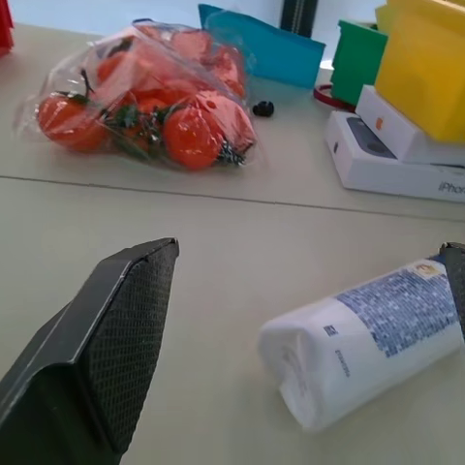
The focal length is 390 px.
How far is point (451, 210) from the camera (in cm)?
31.7
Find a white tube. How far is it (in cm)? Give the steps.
Location: (338, 351)
Opposite edges: (342, 292), (390, 387)
Apparent size = √((390 - 342)² + (387 - 292)²) = 106 px
Real size ≈ 4.2 cm
Distance from the camera = focal length × real size / apparent size = 390 × 4.2 / 106 = 15.5 cm
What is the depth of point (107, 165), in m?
0.267
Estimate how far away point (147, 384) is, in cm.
7.7
